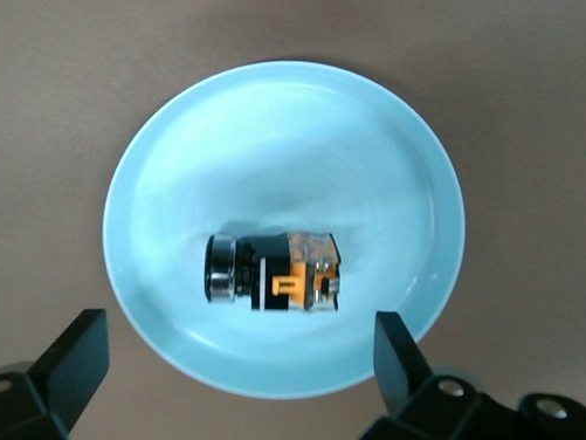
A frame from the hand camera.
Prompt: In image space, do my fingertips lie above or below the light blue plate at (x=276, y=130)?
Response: below

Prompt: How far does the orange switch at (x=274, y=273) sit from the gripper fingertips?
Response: 5.6 centimetres

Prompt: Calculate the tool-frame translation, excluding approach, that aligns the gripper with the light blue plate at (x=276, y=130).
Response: 1.4 centimetres to the right and 7.3 centimetres up

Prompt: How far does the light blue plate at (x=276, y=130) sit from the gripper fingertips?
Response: 10.4 centimetres

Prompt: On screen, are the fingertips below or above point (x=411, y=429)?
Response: above

